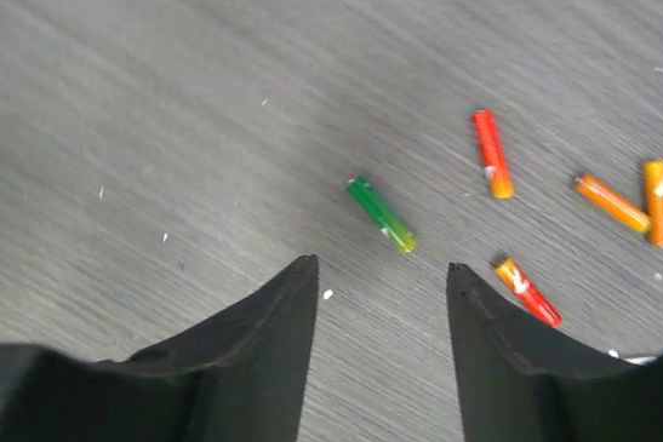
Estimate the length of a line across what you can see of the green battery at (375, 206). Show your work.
True size ≈ 4.3 cm
Edge pixels: (352, 179), (411, 248)
Size in pixels = √((411 − 352)² + (248 − 179)²) = 91 px
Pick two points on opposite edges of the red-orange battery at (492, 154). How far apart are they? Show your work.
True size ≈ 4.3 cm
Edge pixels: (480, 110), (504, 198)
Size in pixels = √((504 − 480)² + (198 − 110)²) = 91 px
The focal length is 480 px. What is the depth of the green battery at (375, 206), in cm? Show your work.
Depth = focal length × true size ÷ size in pixels = 480 × 4.3 ÷ 91 = 22.7 cm
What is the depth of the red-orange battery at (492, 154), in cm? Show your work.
Depth = focal length × true size ÷ size in pixels = 480 × 4.3 ÷ 91 = 22.7 cm
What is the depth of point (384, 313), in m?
0.234
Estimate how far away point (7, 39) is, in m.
0.208
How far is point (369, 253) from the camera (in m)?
0.231
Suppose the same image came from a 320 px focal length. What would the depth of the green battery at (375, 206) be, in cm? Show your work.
Depth = focal length × true size ÷ size in pixels = 320 × 4.3 ÷ 91 = 15.1 cm
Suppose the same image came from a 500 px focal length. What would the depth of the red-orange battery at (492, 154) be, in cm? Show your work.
Depth = focal length × true size ÷ size in pixels = 500 × 4.3 ÷ 91 = 23.6 cm
